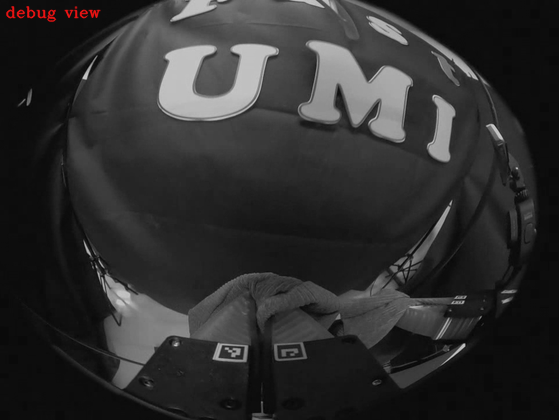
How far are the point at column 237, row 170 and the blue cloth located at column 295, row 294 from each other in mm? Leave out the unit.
359
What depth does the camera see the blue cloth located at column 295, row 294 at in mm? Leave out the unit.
116
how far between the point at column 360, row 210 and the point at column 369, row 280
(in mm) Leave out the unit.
342
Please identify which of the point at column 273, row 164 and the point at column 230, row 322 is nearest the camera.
point at column 230, row 322
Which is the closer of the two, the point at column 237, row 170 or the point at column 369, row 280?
point at column 237, row 170
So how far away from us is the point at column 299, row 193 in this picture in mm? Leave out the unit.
462
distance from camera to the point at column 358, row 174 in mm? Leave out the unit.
459
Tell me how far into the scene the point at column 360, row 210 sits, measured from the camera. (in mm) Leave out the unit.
514
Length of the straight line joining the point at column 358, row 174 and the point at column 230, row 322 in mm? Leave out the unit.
479
